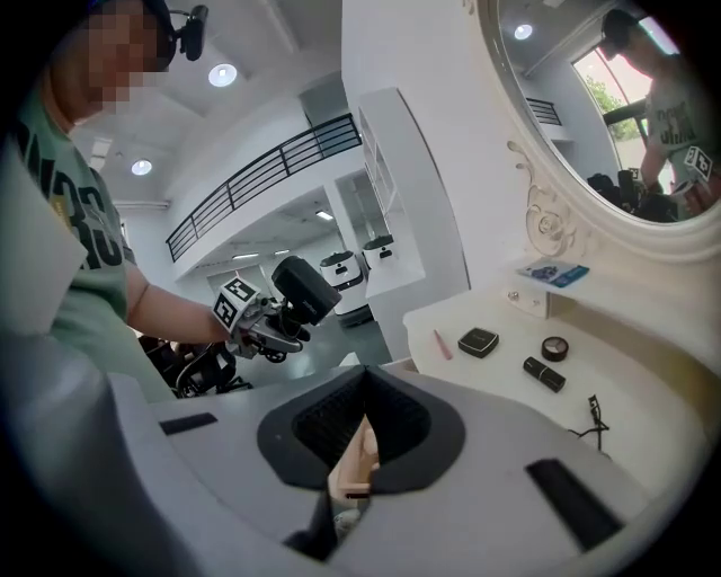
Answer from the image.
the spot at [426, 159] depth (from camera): 30 in
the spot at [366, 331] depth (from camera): 87 in
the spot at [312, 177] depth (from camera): 107 in
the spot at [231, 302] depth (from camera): 10 in
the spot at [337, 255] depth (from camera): 94 in
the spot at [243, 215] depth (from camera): 119 in
